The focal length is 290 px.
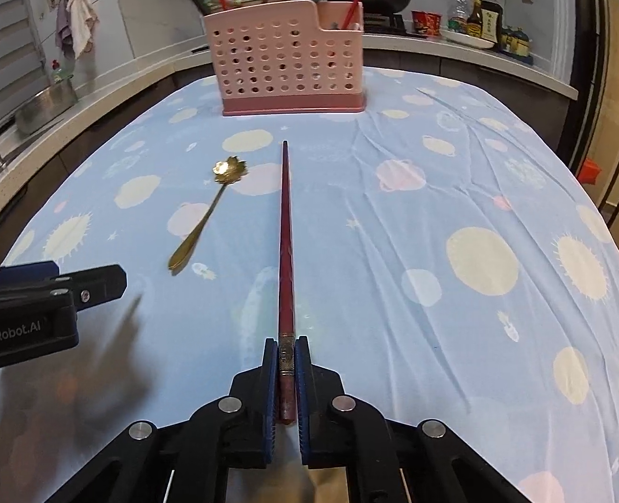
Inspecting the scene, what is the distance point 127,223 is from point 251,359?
0.164 metres

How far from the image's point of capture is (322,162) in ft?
0.781

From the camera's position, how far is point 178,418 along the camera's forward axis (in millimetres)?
105

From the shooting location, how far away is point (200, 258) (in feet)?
0.563

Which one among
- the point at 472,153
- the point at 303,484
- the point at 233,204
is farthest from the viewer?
the point at 472,153

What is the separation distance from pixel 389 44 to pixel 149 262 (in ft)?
2.645

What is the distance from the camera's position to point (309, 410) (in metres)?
0.072

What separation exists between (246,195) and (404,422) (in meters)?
0.181

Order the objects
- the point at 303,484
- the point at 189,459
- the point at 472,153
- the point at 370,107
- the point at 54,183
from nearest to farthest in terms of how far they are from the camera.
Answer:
the point at 189,459 < the point at 303,484 < the point at 472,153 < the point at 370,107 < the point at 54,183

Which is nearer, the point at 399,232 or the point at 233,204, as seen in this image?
the point at 399,232

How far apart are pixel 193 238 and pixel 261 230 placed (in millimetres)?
47

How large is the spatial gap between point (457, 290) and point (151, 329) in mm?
170

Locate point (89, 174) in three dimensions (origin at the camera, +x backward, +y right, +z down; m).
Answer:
(-0.292, -0.285, -0.110)

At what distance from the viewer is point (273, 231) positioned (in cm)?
18.3

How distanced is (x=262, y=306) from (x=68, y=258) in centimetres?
18.6

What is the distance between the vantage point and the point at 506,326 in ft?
0.416

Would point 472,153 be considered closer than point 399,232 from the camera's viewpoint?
No

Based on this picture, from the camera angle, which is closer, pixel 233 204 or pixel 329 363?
pixel 329 363

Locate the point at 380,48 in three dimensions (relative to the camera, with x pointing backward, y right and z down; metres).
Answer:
(-0.638, 0.204, -0.562)

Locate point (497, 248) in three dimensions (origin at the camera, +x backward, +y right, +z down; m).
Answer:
(-0.164, 0.125, -0.005)

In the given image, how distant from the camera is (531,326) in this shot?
124 millimetres

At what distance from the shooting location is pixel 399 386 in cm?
11.3

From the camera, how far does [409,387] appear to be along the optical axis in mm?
112
